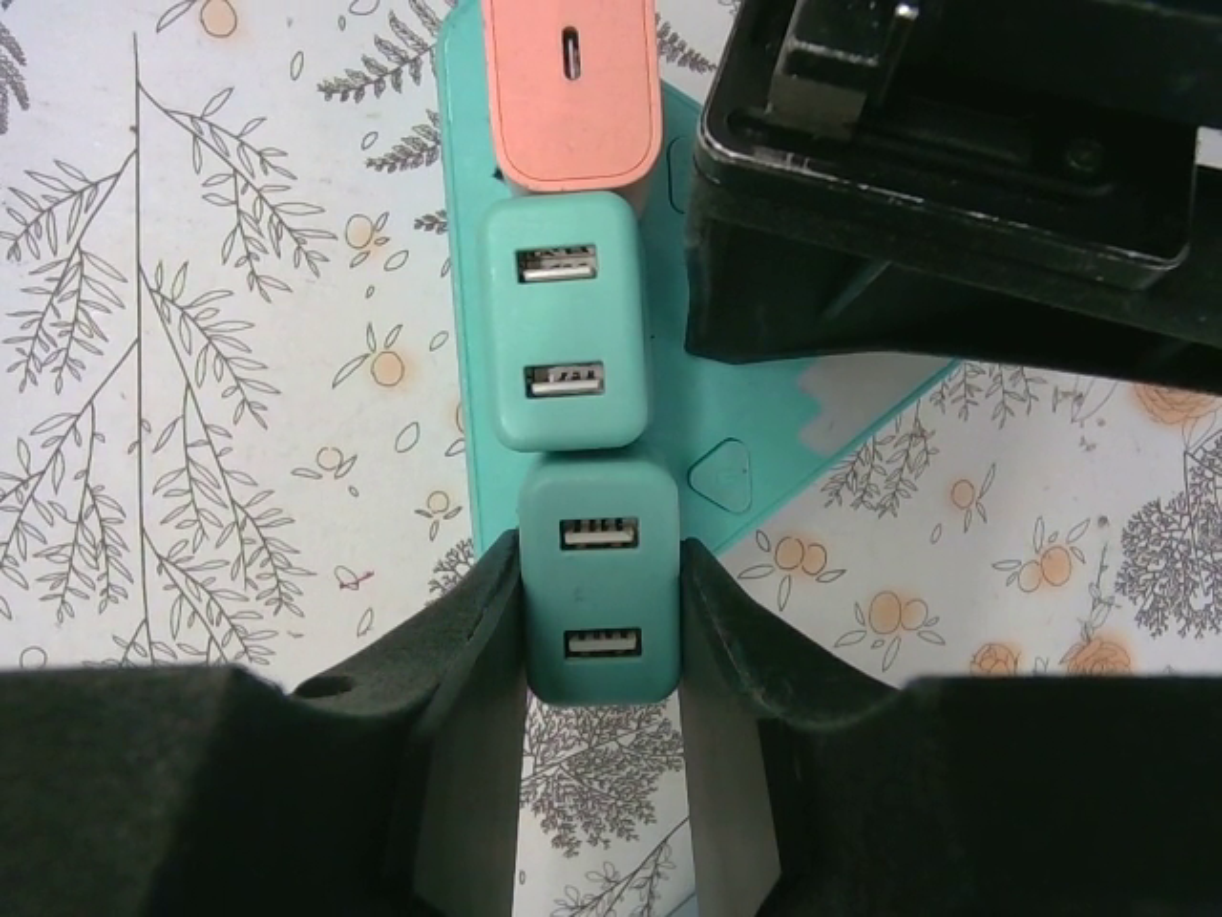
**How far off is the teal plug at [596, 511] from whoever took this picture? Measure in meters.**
Depth: 0.121 m.

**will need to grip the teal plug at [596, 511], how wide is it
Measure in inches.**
Around 1.0 in across.

